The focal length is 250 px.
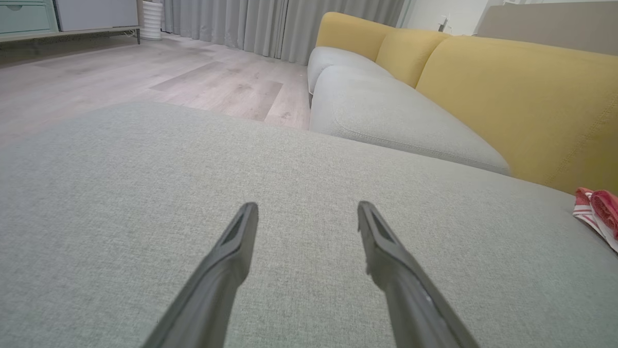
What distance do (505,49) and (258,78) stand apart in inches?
73.41

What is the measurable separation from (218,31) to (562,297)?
13.213ft

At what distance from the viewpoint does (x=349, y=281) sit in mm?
199

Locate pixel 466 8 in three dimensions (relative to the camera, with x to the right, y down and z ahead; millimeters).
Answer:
(1110, -1168, 1794)

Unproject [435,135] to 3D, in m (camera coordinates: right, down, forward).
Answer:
(0.350, -0.106, 0.705)

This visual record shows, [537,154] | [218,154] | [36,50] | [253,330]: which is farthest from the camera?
[36,50]

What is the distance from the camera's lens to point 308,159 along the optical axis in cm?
34.8

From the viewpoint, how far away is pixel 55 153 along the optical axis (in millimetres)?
263

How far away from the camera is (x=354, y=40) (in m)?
2.65

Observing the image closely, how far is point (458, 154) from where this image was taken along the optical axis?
67.5cm

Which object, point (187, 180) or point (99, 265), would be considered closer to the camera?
point (99, 265)

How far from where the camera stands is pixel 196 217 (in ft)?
0.72

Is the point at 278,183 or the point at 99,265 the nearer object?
the point at 99,265

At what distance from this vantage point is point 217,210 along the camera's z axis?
9.12 inches

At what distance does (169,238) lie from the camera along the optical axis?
0.646 feet

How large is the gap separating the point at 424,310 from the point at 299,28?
382.4 centimetres

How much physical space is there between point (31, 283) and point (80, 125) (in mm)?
261

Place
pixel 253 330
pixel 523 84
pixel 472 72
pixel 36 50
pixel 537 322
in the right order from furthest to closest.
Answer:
pixel 36 50, pixel 472 72, pixel 523 84, pixel 537 322, pixel 253 330

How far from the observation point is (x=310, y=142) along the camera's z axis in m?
0.41

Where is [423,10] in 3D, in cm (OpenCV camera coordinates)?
(113.7, -162.8, 255.6)

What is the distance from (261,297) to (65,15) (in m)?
2.42

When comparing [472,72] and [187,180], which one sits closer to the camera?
[187,180]

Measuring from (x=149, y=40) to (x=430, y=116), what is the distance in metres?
3.07
